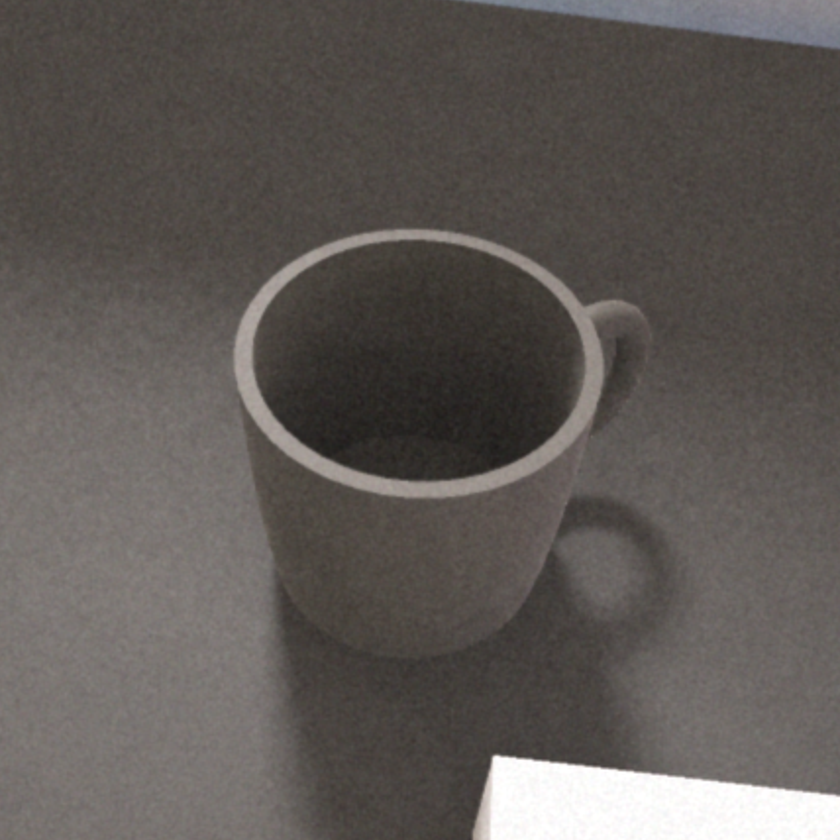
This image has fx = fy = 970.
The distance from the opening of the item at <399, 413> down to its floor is 8.2 centimetres.
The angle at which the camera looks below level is 50 degrees.
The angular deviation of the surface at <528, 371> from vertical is 1 degree.
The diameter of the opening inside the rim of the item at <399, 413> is 8.3 centimetres.
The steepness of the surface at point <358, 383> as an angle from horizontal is 87 degrees.
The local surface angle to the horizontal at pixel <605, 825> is 0 degrees.
